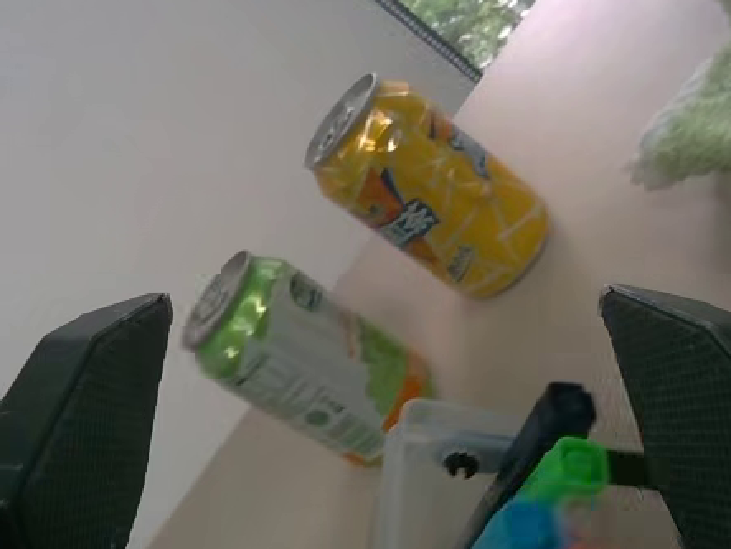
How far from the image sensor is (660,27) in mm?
329

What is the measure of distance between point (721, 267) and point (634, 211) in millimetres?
55

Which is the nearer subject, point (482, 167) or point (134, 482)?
point (134, 482)

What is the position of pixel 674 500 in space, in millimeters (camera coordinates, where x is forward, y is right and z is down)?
(87, 39, 29)

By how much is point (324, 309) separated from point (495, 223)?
8.4 centimetres

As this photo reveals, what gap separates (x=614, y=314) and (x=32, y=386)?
0.08 m

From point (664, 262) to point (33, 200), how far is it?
1.537 feet

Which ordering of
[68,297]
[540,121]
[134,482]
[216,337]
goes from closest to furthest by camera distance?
[134,482] < [216,337] < [540,121] < [68,297]

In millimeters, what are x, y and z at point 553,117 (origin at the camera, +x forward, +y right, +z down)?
(365, 104, -87)

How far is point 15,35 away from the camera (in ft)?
1.61

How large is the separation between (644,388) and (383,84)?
0.707ft

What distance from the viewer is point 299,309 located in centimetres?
27.5

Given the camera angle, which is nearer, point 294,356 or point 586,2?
point 294,356

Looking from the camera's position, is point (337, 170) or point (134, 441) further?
point (337, 170)

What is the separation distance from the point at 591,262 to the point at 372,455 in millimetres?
128

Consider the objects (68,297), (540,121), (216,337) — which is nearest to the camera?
(216,337)

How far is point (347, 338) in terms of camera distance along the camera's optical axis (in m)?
0.28

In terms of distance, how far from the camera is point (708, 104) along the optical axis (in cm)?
21.8

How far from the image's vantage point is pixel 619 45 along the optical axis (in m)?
0.35

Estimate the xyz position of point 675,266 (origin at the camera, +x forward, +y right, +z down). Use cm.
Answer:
(23.6, 11.0, -0.3)

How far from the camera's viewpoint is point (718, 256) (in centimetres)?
22.5

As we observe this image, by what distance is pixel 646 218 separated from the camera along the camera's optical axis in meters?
0.26

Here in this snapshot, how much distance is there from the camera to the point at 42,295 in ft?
1.74
